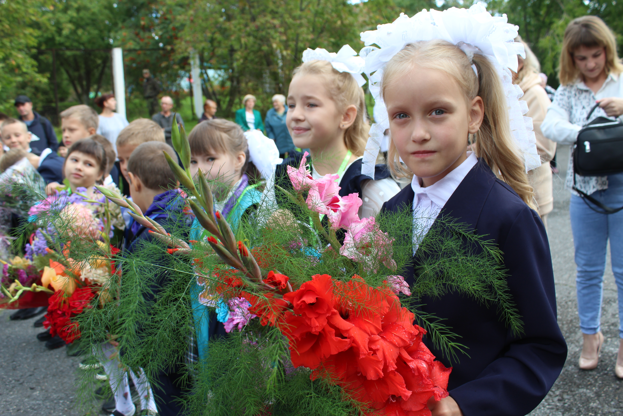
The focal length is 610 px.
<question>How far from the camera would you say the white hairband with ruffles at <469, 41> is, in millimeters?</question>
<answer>Roughly 1126 millimeters.</answer>
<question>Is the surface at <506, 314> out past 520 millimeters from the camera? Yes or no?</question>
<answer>yes</answer>
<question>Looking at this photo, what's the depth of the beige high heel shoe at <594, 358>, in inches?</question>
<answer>I'd estimate 81.1 inches.</answer>
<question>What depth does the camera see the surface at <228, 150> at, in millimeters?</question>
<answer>1878 millimeters or so.</answer>
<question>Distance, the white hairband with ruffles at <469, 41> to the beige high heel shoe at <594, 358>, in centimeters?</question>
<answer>Roughly 140.3 centimeters.</answer>
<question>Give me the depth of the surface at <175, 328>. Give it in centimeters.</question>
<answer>Roughly 91.1 centimeters from the viewpoint.</answer>
